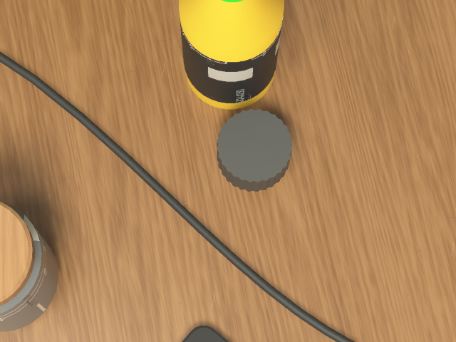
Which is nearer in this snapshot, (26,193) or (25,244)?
(25,244)

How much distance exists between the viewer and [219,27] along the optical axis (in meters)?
0.729

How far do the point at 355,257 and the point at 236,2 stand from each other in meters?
0.213

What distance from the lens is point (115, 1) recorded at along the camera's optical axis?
87.7 centimetres

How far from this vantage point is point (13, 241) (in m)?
0.731

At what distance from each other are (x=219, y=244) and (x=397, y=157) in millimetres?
135

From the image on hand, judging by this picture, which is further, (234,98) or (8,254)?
(234,98)

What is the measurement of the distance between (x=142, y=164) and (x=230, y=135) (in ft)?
0.222

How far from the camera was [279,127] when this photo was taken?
2.711 feet

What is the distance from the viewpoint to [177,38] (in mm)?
871

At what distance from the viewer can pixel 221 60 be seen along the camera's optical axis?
2.486 feet

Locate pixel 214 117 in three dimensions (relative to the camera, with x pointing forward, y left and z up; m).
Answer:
(0.858, 0.009, 0.036)

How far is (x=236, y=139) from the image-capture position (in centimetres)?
82.4

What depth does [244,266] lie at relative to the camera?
829 millimetres

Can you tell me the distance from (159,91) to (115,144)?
49 millimetres

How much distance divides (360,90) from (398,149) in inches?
1.90

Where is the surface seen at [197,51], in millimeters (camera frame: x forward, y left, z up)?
(763, 18, 73)

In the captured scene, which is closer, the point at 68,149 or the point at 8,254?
the point at 8,254

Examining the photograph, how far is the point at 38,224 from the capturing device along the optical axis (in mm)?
841

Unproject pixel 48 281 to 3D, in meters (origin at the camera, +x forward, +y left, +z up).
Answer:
(0.786, 0.113, -0.069)

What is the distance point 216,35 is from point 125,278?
0.190 m
